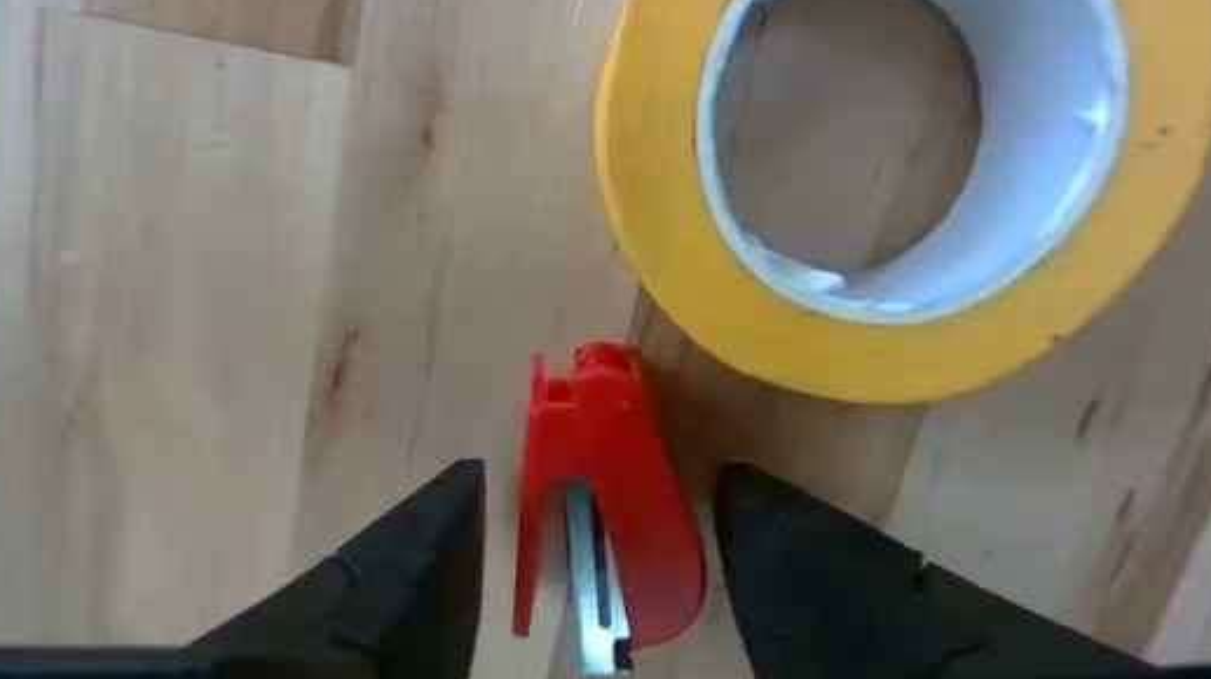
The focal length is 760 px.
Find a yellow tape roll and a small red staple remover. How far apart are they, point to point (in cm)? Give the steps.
Yellow tape roll: pixel (1088, 24), depth ~ 7.5 cm
Small red staple remover: pixel (593, 450), depth ~ 9.1 cm
Offset across the image ~ 6.5 cm
Depth offset = 9.1 - 7.5 = 1.6 cm
Straight-line distance = sqrt(offset across the image**2 + depth offset**2) = sqrt(6.5**2 + 1.6**2) = 6.7 cm
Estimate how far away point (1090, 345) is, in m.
0.104
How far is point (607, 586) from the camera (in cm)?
9.8
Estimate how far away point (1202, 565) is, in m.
0.110
